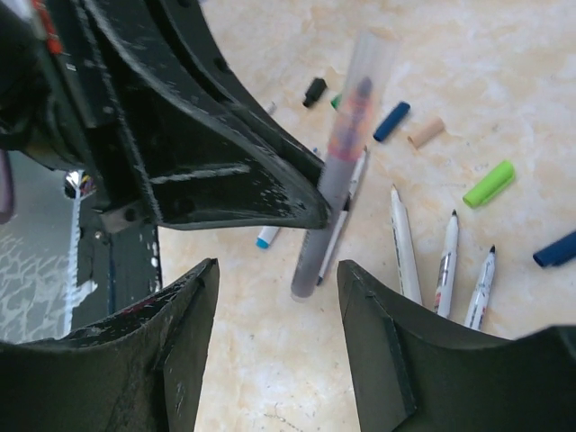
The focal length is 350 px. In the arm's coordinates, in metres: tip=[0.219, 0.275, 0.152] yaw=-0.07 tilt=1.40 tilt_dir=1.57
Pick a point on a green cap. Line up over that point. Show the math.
Green cap: at (500, 175)
Spot straight below the gripper: (290, 277)
Gap right in the image ~ 0.123 m
Gap up in the image ~ 0.098 m
Image right, in the arm's axes = (cos(yaw), sin(yaw)) = (cos(-0.07), sin(-0.07)) = (0.998, -0.070)
Image up, in the arm's axes = (-sin(yaw), cos(yaw)) = (0.070, 0.998)
Move = gap right * image right + gap up * image up = 0.123 * (0.998, -0.070) + 0.098 * (0.070, 0.998) = (0.130, 0.089) m
Target = tip + move = (0.219, 0.275) + (0.130, 0.089) = (0.349, 0.364) m
Distance to move = sqrt(0.130**2 + 0.089**2) = 0.158 m
Lined up before moving (within 0.02 m)? 0.158 >= 0.02, so no
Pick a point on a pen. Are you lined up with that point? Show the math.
Pen: at (446, 272)
Spot straight below the gripper: (290, 277)
Gap right in the image ~ 0.072 m
Gap up in the image ~ 0.032 m
Image right, in the arm's axes = (cos(yaw), sin(yaw)) = (cos(-0.07), sin(-0.07)) = (0.998, -0.070)
Image up, in the arm's axes = (-sin(yaw), cos(yaw)) = (0.070, 0.998)
Move = gap right * image right + gap up * image up = 0.072 * (0.998, -0.070) + 0.032 * (0.070, 0.998) = (0.074, 0.027) m
Target = tip + move = (0.219, 0.275) + (0.074, 0.027) = (0.293, 0.302) m
Distance to move = sqrt(0.074**2 + 0.027**2) = 0.079 m
Lined up (within 0.02 m)? 0.079 >= 0.02, so no
